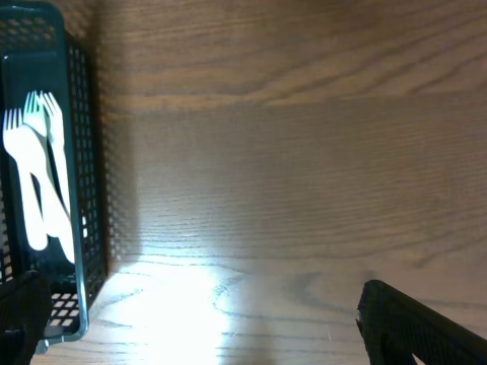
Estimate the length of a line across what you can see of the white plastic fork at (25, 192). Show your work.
True size ≈ 15.5 cm
Endpoints: (9, 111), (37, 249)
Size in the image = √((37 − 9)² + (249 − 111)²) = 141 px
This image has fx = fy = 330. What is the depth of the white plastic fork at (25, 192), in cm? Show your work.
Distance = focal length × true size ÷ size in the image = 330 × 15.5 ÷ 141 = 36.3 cm
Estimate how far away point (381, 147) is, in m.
0.33
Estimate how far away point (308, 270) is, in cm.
35.2
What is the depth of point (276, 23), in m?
0.33
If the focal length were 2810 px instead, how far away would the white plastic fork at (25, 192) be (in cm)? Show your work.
Distance = focal length × true size ÷ size in the image = 2810 × 15.5 ÷ 141 = 308.9 cm
